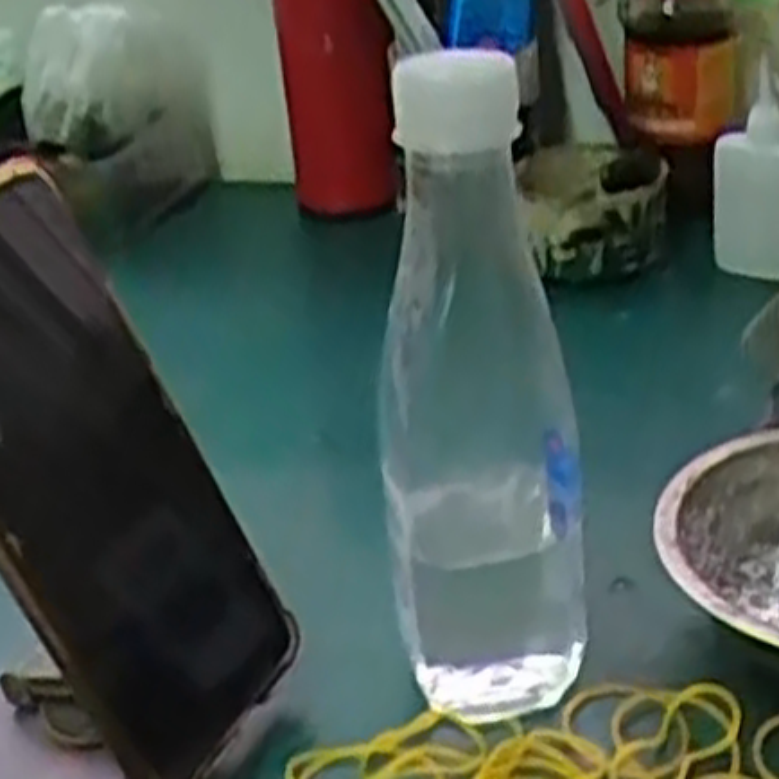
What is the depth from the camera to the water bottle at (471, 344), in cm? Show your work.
Edges: (445, 50), (500, 721)
Physical span across the view: about 19.4 cm
Span in the image = sqrt((500 - 445)^2 + (721 - 50)^2) = 673 px
Focal length: about 1380 px
Distance from the camera = focal length * physical span / span in the image = 1380 * 19.4 / 673 = 39.8 cm
